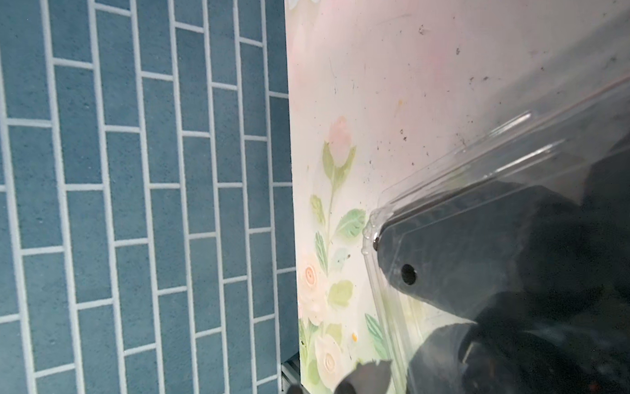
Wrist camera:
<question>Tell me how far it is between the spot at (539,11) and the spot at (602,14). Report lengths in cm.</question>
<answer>2.6 cm</answer>
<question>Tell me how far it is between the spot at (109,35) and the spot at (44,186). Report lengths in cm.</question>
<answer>18.1 cm</answer>
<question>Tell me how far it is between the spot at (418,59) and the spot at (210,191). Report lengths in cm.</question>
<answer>31.4 cm</answer>
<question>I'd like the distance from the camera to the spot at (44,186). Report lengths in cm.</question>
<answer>34.1 cm</answer>
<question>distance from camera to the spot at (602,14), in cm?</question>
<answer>13.3 cm</answer>
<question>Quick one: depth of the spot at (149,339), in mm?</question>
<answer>379 mm</answer>
